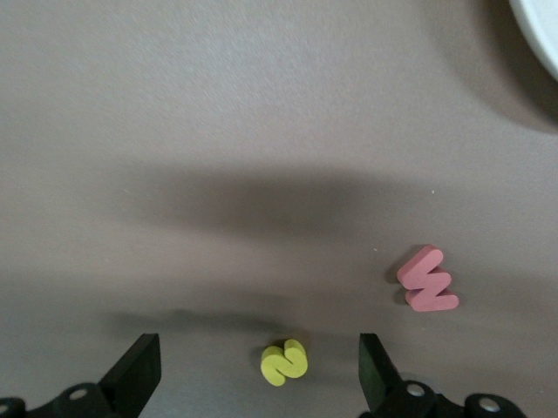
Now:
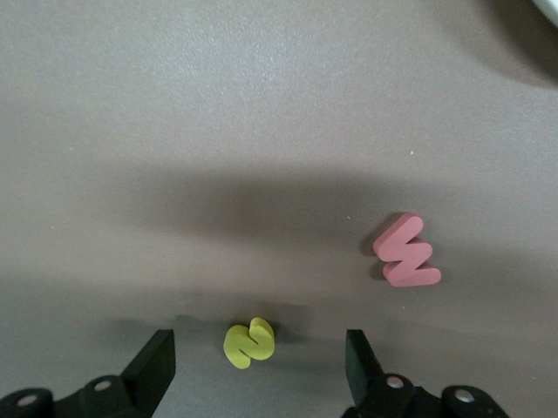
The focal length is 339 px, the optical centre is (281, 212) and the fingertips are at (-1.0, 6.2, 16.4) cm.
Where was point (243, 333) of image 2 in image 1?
[279, 354]
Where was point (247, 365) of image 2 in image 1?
[281, 382]
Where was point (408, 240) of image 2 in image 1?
[429, 271]
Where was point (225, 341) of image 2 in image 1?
[262, 362]
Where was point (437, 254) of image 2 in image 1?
[455, 282]
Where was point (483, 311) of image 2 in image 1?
[497, 332]
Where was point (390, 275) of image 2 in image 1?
[412, 301]
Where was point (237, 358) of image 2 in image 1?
[273, 376]
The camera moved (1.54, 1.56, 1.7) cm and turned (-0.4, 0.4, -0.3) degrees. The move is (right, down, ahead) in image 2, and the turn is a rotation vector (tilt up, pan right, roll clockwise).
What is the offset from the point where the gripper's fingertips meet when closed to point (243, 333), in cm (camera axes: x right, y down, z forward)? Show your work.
In image 1: (279, 354)
Lens distortion: small
Corrected for the turn = (279, 354) rotated by (0.4, -0.4, 0.3) degrees = (276, 351)
Parallax in x = 276 - 243 = 33 px
Pixels from centre = 276 - 281 = -5 px
Depth = (focal length * move right - pixels from centre * move ahead) / parallax = (339 * 1.54 - (-5) * 1.7) / 33 = (522.06 - (-8.5)) / 33 = 530.56 / 33 = 16.1 cm
Right of the camera = (x - centre x) * depth / focal length = (243 - 281) * 16.1 / 339 = -1.8 cm
Down from the camera = (y - centre y) * depth / focal length = (333 - 212) * 16.1 / 339 = 5.7 cm
From the fingertips = (right, down, depth) - fingertips = (-1.8, 5.7, 16.1) - (-1.0, 6.2, 16.4) = (-0.8, -0.5, -0.3) cm
Would closing now pinch that exact spot? yes
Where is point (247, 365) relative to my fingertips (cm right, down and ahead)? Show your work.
In image 1: (281, 382)
Lens distortion: small
Corrected for the turn = (281, 382) rotated by (0.4, -0.4, 0.3) degrees = (278, 379)
Parallax in x = 278 - 247 = 31 px
Pixels from centre = 278 - 281 = -3 px
Depth = (focal length * move right - pixels from centre * move ahead) / parallax = (339 * 1.54 - (-3) * 1.7) / 31 = (522.06 - (-5.1)) / 31 = 527.16 / 31 = 17.0 cm
Right of the camera = (x - centre x) * depth / focal length = (247 - 281) * 17.0 / 339 = -1.7 cm
Down from the camera = (y - centre y) * depth / focal length = (365 - 212) * 17.0 / 339 = 7.7 cm
From the fingertips = (right, down, depth) - fingertips = (-1.7, 7.7, 17.0) - (-1.0, 6.2, 16.4) = (-0.7, 1.5, 0.6) cm
Would closing now pinch that exact spot? maybe
